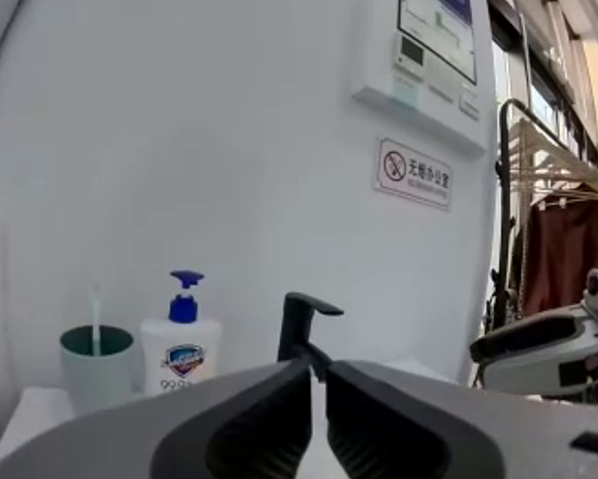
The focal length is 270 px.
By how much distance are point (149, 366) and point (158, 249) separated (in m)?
0.167

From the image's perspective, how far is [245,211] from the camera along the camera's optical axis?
42.9 centimetres

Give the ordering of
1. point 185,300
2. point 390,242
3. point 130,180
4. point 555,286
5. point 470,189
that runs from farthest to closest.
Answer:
point 555,286 → point 470,189 → point 390,242 → point 130,180 → point 185,300

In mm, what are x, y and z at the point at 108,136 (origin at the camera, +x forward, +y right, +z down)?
(334, -268, -142)

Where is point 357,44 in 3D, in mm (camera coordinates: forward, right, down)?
(487, 117, -403)

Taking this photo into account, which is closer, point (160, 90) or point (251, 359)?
point (160, 90)

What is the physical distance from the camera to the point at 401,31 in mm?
490

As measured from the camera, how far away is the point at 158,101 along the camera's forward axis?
35.8 centimetres

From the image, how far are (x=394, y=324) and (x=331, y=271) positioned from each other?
20.6 cm

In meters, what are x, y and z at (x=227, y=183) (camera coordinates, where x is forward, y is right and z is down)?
(0.414, -0.110, -0.085)

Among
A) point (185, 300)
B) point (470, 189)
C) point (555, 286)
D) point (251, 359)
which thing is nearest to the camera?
point (185, 300)

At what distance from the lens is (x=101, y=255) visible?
0.343m

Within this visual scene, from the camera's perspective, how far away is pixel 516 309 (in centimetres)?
63.1

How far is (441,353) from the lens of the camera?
647 mm

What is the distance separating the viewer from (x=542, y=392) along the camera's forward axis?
14.5 cm

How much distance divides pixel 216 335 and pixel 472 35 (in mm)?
975

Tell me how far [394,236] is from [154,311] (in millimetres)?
464

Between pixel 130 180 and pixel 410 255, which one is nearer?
pixel 130 180

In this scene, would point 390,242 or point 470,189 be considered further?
point 470,189

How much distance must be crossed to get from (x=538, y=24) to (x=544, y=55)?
1.433 m

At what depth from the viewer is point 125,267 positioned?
358 mm

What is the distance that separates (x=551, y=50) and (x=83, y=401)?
3257 millimetres

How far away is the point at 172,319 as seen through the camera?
28.8cm
